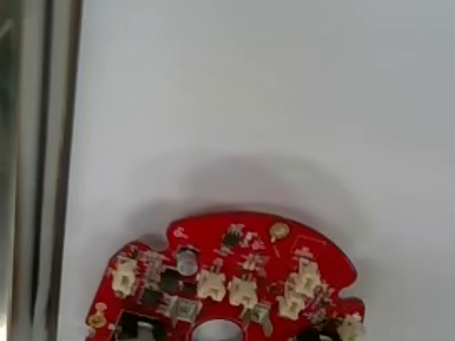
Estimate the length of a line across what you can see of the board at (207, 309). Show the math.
Real span ≈ 8.5 cm
Opposite edges: (88, 326), (340, 292)
Span in the image = √((340 − 88)² + (326 − 292)²) = 254 px
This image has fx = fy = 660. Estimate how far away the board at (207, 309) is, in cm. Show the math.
Depth = focal length × real span ÷ span in the image = 660 × 8.5 ÷ 254 = 22.1 cm
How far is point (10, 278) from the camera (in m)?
0.190
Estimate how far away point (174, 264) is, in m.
0.208
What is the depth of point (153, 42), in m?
0.189
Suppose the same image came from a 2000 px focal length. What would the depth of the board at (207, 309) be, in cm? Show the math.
Depth = focal length × real span ÷ span in the image = 2000 × 8.5 ÷ 254 = 66.9 cm
